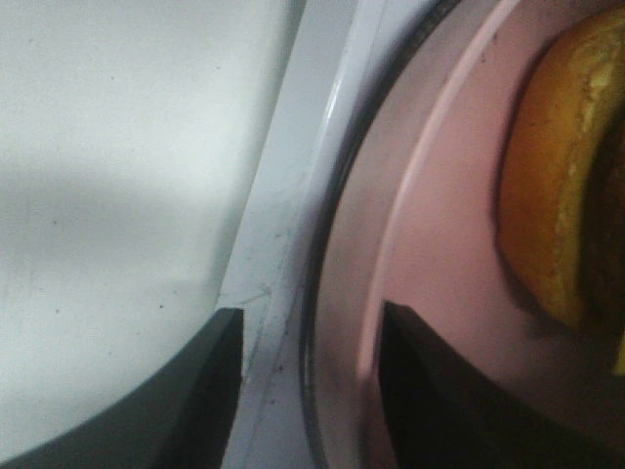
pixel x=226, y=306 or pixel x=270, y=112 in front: pixel x=226, y=306
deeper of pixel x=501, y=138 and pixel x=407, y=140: pixel x=501, y=138
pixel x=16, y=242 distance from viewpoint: 14.1 centimetres
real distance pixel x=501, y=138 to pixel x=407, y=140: 7.2 centimetres
